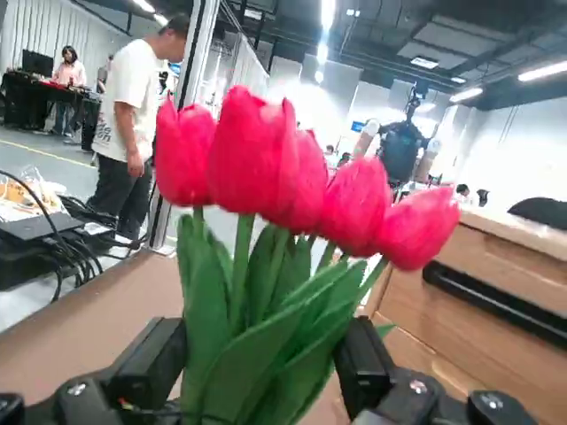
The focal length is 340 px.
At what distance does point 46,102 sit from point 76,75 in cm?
66.0

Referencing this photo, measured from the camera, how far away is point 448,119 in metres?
7.008

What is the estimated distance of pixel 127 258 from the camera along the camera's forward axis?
760 millimetres

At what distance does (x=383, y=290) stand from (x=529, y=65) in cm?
704.6

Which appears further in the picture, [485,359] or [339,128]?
[339,128]

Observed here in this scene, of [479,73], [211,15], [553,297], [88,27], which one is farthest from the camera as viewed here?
[479,73]

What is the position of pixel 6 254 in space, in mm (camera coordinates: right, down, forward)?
(-455, 63, 553)

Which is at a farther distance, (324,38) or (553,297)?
(324,38)

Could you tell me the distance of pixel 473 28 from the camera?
522.0 centimetres

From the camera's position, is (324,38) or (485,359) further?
(324,38)

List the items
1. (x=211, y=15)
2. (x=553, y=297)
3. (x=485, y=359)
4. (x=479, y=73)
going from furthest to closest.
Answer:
(x=479, y=73)
(x=211, y=15)
(x=485, y=359)
(x=553, y=297)

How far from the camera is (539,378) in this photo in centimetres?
32.4

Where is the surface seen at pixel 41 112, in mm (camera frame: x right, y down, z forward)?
(-4057, -1728, 5621)

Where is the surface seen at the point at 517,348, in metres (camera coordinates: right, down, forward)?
(0.230, 0.132, 0.338)

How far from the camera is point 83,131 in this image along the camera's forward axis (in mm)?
5530

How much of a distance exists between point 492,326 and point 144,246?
734 millimetres

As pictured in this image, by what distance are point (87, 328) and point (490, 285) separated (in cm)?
54.6

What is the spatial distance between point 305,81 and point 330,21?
112.6 cm

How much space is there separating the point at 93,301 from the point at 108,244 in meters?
0.200

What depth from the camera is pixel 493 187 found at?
21.034 ft

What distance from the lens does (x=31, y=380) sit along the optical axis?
1.325 feet

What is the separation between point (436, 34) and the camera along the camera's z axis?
5.715 meters

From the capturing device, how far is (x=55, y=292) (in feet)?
1.861
